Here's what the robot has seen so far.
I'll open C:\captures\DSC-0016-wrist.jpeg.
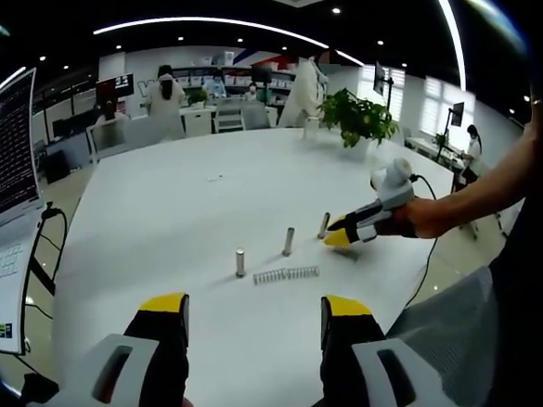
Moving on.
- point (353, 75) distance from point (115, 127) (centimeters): 644.4
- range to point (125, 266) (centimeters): 27.0
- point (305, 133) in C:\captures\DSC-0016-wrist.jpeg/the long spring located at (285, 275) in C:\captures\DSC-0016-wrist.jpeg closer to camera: long spring located at (285, 275) in C:\captures\DSC-0016-wrist.jpeg
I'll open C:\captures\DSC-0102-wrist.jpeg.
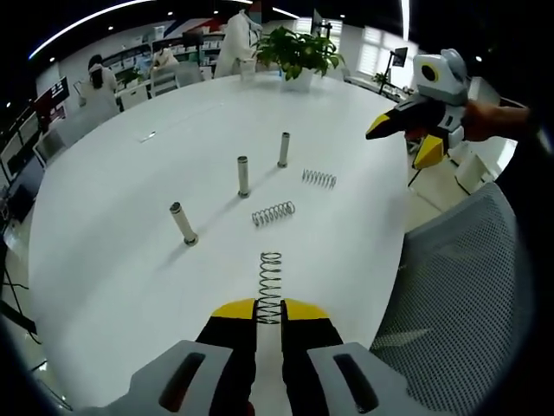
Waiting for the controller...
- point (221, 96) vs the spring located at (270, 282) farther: point (221, 96)
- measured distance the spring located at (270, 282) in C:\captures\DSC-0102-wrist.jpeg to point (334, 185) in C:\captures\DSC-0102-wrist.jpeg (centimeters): 18.1
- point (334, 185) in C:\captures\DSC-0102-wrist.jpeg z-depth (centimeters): 27.2
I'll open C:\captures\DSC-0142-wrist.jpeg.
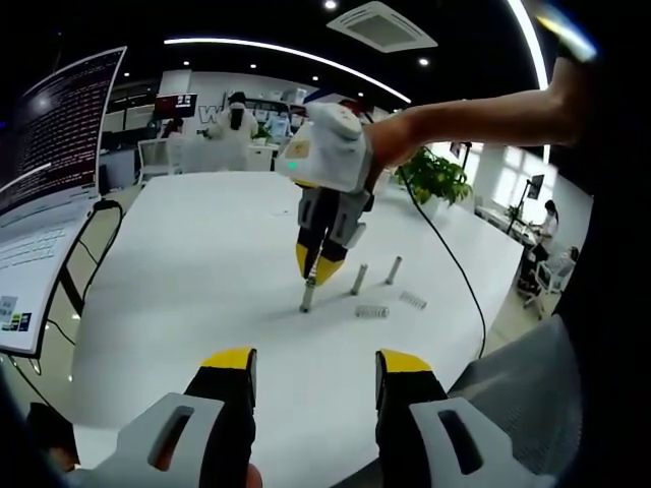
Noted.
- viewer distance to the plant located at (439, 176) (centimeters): 76.1
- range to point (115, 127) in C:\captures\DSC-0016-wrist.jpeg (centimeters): 144.8
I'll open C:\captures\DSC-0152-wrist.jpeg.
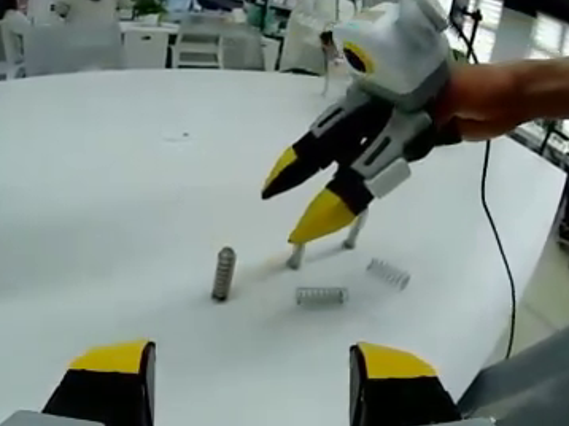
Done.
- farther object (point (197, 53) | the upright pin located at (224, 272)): point (197, 53)
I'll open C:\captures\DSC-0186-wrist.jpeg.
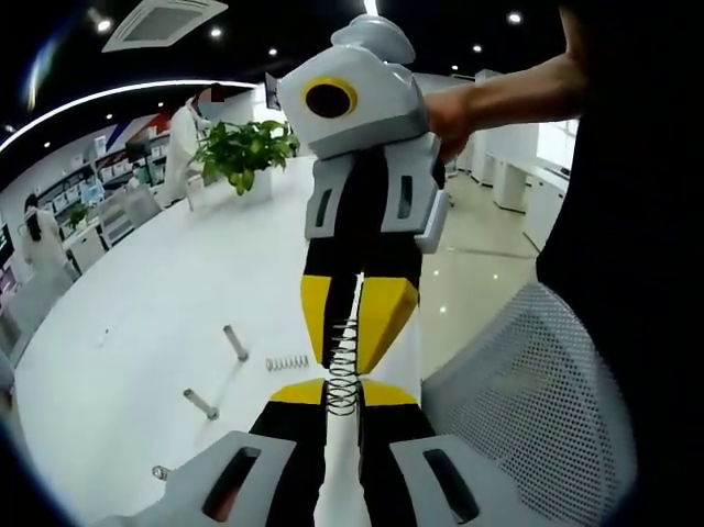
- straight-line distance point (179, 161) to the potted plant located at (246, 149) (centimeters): 92.2
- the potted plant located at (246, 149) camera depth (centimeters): 61.2
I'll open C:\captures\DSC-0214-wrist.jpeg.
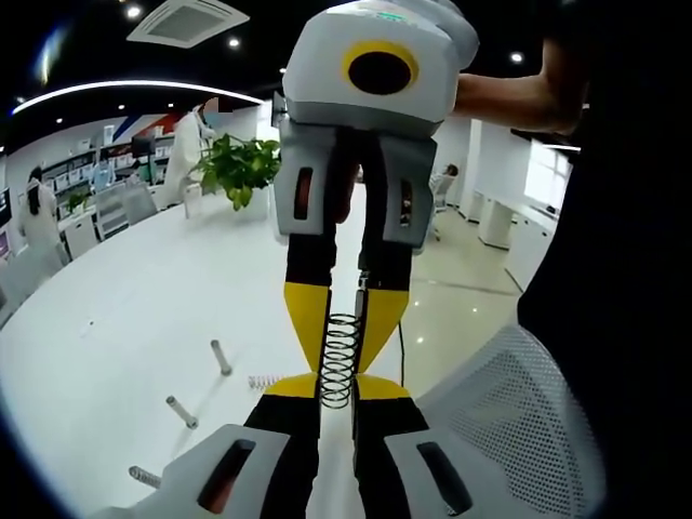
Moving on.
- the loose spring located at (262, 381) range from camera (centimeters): 25.4
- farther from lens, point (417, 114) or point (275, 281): point (275, 281)
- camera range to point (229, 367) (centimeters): 26.4
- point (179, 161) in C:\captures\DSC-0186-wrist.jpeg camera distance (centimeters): 106.6
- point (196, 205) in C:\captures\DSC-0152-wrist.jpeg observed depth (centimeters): 41.8
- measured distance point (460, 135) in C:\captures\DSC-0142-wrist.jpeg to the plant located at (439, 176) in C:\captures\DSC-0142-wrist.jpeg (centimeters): 70.6
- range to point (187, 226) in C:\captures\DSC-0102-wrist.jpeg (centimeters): 17.2
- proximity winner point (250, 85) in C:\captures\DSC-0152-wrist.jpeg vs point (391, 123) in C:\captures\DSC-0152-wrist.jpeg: point (391, 123) in C:\captures\DSC-0152-wrist.jpeg
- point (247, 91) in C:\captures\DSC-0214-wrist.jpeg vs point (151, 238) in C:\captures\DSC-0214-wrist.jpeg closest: point (151, 238) in C:\captures\DSC-0214-wrist.jpeg
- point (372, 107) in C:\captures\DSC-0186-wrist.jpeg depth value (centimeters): 9.5
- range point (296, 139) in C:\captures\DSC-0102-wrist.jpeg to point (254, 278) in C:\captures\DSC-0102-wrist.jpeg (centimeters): 29.9
